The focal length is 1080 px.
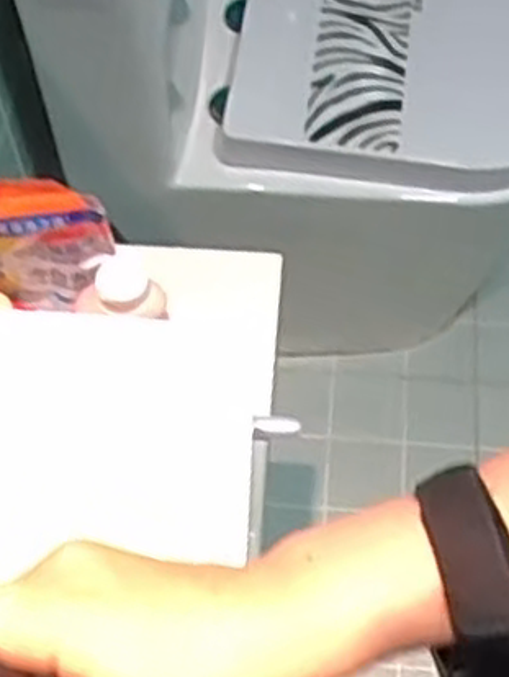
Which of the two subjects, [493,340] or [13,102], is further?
[493,340]

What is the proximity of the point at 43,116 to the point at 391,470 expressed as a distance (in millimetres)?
677

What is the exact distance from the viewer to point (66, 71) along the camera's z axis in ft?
3.56

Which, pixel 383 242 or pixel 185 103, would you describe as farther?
pixel 383 242

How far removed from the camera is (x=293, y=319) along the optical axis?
1.61 m

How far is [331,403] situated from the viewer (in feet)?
4.98

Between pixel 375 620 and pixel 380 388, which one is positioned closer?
pixel 375 620

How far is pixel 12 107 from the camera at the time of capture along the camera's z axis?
3.711 ft

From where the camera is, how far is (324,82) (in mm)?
1265

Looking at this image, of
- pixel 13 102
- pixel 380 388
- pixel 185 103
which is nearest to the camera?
pixel 13 102

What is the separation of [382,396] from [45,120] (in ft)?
2.11

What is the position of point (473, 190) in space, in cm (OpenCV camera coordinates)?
(24.8, -16.7, 121.0)

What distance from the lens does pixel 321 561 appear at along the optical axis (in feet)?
1.17

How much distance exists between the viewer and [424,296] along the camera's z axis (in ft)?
5.40

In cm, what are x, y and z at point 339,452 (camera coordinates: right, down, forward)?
(11.9, 15.8, 149.0)

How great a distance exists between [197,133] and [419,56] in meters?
0.35

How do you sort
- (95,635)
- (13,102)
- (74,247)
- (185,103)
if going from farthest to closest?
(185,103), (13,102), (74,247), (95,635)

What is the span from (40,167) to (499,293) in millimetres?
740

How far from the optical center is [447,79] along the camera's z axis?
1435 millimetres

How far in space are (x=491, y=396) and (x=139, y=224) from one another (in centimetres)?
59.0

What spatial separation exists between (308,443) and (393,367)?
17.4 centimetres

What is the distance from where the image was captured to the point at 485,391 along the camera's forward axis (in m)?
1.54

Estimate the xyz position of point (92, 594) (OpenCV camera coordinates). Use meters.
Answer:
(-0.052, 0.082, 0.343)
